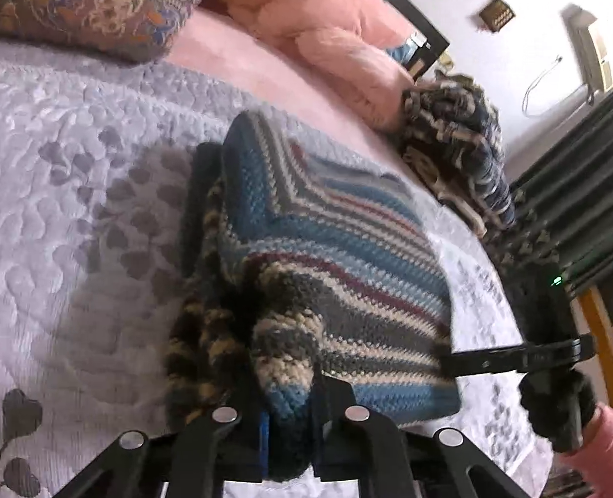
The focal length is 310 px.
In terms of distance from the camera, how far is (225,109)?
0.37m

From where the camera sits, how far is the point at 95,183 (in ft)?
0.63

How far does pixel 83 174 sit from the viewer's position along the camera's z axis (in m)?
0.19

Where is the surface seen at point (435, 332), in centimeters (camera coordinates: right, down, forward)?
(10.6, 6.6, 22.7)

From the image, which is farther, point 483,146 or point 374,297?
point 483,146

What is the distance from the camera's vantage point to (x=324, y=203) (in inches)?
8.30

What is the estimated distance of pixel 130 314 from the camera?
158 mm

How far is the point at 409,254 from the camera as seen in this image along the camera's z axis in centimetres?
24.0

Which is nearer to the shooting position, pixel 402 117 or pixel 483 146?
pixel 483 146

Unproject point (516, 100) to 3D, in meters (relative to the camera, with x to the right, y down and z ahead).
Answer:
(1.702, -1.243, 1.825)

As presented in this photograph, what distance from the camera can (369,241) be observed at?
0.690 ft

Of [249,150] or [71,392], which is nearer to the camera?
[71,392]

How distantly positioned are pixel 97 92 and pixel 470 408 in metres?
0.59

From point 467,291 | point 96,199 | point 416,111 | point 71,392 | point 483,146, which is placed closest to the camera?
point 71,392

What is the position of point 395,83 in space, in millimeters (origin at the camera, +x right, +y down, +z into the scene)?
(244, -451, 715)

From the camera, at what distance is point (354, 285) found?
0.577 feet

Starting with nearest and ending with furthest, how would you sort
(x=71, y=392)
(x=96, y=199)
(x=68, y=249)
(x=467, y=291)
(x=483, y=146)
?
(x=71, y=392), (x=68, y=249), (x=96, y=199), (x=467, y=291), (x=483, y=146)

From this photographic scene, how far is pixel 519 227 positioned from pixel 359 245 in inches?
107.60

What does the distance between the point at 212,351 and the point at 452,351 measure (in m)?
0.20

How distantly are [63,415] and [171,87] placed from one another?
37.0 cm

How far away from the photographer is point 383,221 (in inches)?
9.74

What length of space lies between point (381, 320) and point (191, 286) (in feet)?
0.39

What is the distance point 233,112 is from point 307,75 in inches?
19.64
